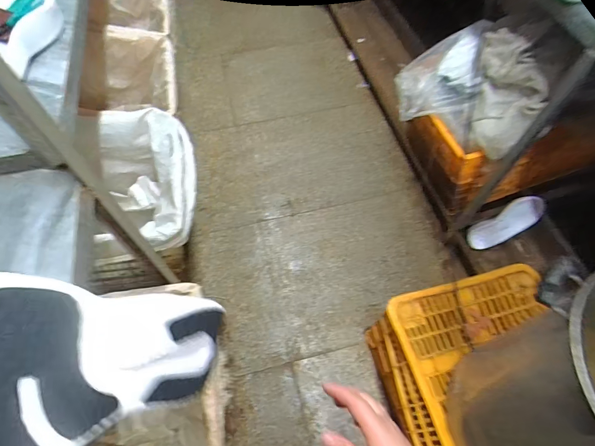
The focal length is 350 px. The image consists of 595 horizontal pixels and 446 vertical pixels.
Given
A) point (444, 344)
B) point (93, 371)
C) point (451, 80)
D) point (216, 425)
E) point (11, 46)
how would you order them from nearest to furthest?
point (93, 371) → point (11, 46) → point (216, 425) → point (444, 344) → point (451, 80)

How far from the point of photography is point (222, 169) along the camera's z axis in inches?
72.03

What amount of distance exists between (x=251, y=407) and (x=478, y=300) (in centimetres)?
82.8

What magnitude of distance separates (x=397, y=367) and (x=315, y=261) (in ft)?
1.911

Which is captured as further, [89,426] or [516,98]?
[516,98]

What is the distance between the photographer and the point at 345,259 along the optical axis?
1.546 metres

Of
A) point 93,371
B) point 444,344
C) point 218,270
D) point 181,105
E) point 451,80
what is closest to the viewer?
point 93,371

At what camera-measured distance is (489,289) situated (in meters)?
1.049

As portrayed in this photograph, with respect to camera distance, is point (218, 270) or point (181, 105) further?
point (181, 105)

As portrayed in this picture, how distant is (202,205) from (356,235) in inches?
29.58

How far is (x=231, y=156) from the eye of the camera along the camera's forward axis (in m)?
1.882

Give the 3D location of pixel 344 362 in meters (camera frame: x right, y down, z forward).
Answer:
(0.173, 0.510, 1.299)

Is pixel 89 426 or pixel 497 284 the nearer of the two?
pixel 89 426

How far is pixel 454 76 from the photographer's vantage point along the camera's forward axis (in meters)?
1.234

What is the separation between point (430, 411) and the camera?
2.912ft

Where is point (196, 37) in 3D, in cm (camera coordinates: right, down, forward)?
(-67.7, -124.5, 237.5)

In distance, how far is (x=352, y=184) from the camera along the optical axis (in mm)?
1754

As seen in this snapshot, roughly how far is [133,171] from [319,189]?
833 millimetres

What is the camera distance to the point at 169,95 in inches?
50.50

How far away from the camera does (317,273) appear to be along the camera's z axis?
150.2cm

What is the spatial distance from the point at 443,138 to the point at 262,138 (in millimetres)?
994

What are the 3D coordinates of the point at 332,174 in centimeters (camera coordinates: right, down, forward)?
(17.5, -24.3, 178.6)

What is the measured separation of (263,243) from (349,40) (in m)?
1.736
